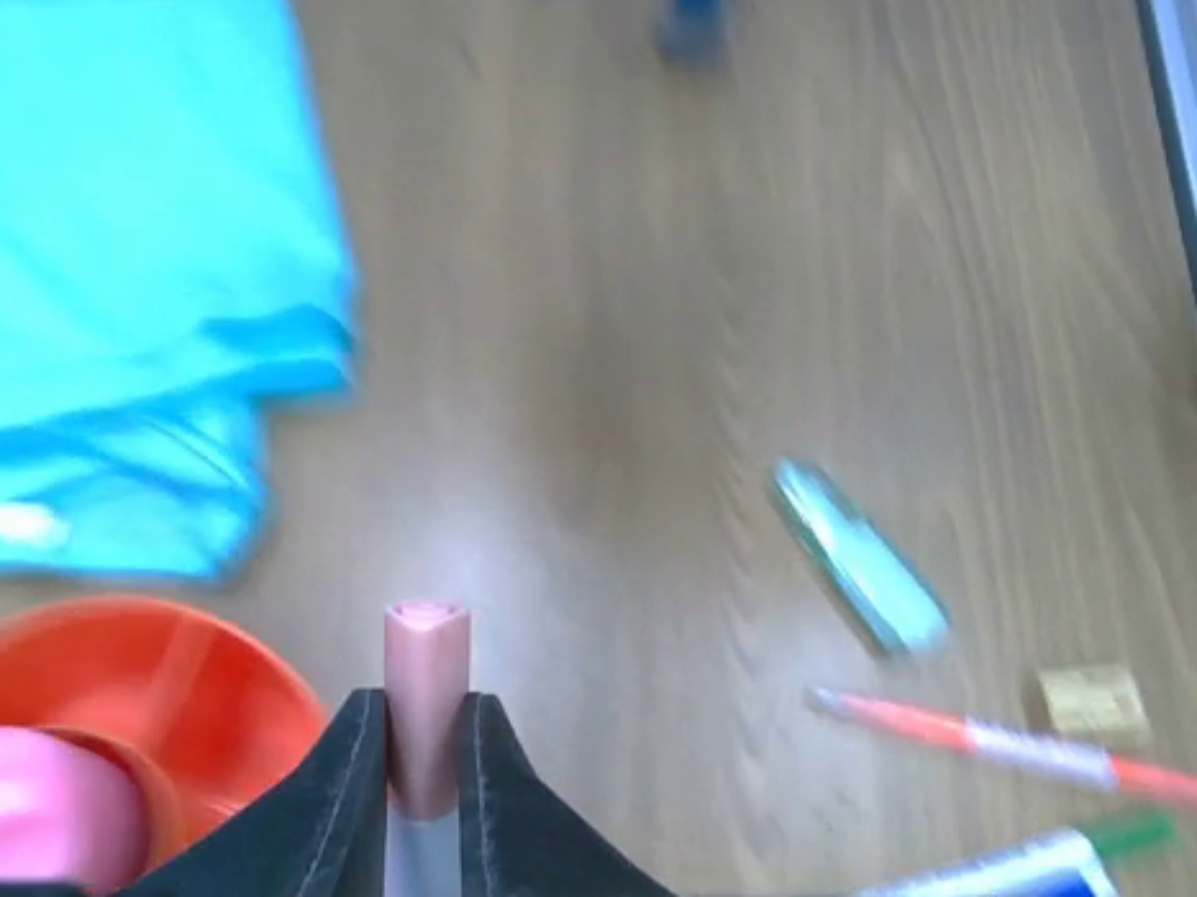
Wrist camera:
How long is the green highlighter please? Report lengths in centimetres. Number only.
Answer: 8.9
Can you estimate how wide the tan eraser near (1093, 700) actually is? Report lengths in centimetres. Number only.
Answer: 3.6
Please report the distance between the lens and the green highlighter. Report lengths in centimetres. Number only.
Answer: 36.6
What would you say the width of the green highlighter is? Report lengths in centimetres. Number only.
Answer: 2.6
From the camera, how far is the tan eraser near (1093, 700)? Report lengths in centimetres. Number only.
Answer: 35.2
